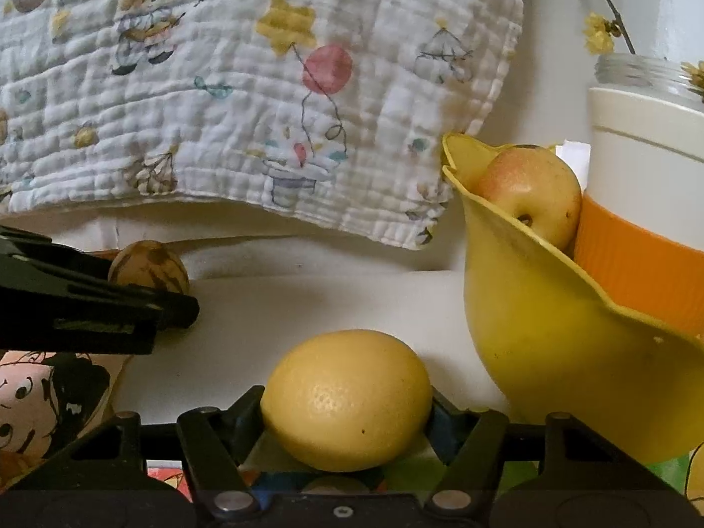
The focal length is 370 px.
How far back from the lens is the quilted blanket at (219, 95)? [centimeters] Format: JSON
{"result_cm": 15.8}
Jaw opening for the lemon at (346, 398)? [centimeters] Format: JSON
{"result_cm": 5.8}
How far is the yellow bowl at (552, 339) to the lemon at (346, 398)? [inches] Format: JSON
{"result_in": 2.8}
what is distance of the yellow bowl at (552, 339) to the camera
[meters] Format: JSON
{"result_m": 0.112}
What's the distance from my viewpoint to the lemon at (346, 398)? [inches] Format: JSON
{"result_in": 4.3}
